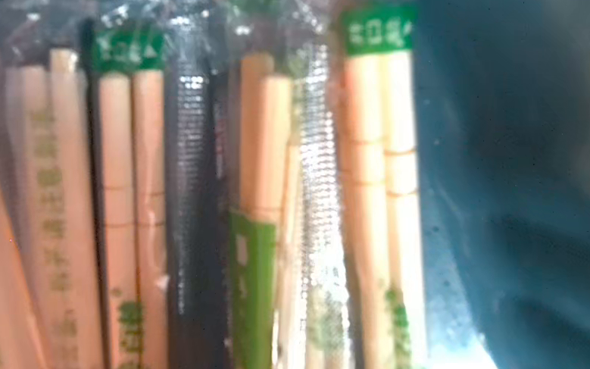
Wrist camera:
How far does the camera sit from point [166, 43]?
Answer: 3 inches
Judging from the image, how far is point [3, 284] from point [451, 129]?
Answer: 3 inches
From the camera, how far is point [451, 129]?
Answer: 4 inches
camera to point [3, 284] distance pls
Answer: 3 inches
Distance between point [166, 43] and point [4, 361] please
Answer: 2 inches
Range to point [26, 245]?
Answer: 3 inches
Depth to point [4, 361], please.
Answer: 3 inches
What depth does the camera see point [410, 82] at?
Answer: 4 inches
